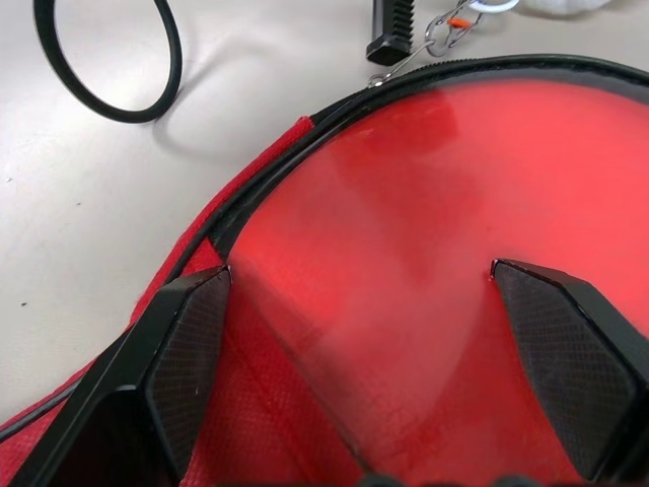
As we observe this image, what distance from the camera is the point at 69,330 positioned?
0.108 m

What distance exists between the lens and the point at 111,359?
62 mm

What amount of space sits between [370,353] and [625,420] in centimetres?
4.8

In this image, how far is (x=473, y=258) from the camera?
10.4cm

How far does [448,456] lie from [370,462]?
0.016 meters

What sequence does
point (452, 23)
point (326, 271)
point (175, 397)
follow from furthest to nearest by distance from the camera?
point (452, 23)
point (326, 271)
point (175, 397)

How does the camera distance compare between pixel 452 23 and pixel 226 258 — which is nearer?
pixel 226 258

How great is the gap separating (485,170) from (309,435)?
0.274 feet

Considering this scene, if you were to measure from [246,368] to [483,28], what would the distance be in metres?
0.150

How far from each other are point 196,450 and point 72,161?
0.108 metres

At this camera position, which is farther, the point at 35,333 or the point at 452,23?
the point at 452,23

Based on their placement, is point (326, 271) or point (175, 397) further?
point (326, 271)

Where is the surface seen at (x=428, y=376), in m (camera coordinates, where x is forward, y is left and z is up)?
(0.090, -0.025, -0.030)

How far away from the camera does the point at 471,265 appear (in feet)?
0.339

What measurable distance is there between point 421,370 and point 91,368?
2.61 inches

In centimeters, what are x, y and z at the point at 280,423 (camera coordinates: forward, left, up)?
(8.3, 0.8, -3.7)

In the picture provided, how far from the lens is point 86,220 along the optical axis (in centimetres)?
12.5

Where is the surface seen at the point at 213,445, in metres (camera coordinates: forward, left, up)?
(0.082, 0.022, -0.042)

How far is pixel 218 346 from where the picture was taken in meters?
0.088

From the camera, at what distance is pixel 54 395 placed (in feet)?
0.316

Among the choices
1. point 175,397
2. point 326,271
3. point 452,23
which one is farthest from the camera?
point 452,23

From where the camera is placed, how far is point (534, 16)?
0.156m

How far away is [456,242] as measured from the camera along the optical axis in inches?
4.18
